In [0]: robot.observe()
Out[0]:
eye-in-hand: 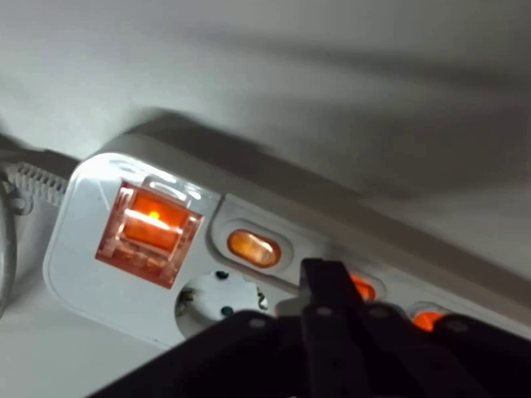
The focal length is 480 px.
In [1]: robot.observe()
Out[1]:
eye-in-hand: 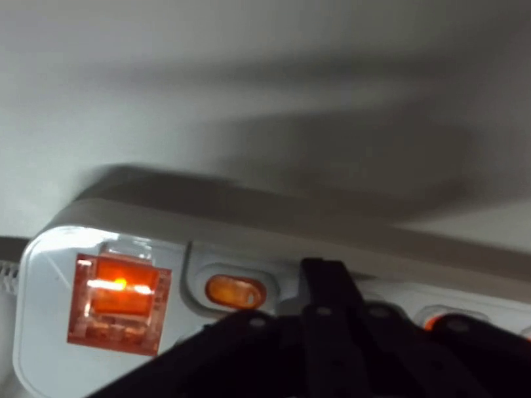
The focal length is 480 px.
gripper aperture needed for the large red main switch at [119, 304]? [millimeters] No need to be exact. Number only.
33
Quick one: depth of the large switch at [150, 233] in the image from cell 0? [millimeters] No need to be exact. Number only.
187
